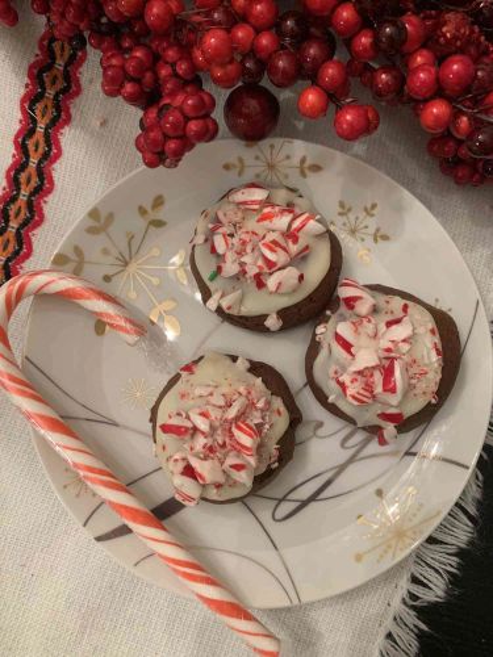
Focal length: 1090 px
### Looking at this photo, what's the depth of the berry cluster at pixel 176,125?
Approx. 333 millimeters.

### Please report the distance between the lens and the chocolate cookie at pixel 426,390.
Approx. 361 millimeters.

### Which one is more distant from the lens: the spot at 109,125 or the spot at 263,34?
The spot at 109,125.

